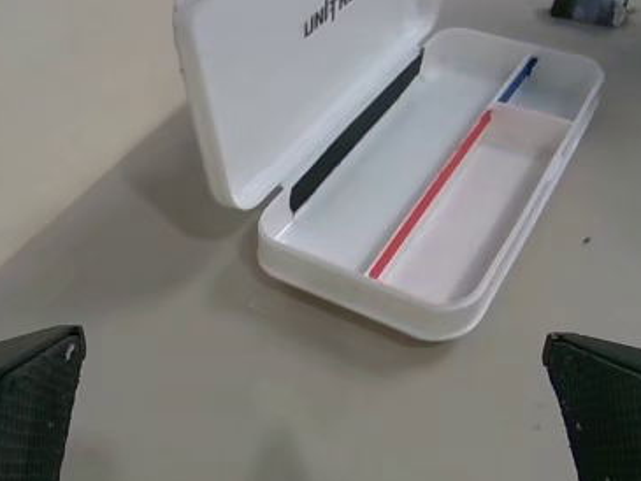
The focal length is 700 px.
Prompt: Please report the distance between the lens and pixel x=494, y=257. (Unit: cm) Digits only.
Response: 27.7

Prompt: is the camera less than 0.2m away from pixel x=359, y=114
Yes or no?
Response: no

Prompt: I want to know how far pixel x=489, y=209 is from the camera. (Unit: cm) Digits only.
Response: 29.7

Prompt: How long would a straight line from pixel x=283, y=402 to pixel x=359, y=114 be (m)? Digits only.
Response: 0.149

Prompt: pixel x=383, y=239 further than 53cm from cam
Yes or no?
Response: no

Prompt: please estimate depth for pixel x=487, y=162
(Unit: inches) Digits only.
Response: 12.5

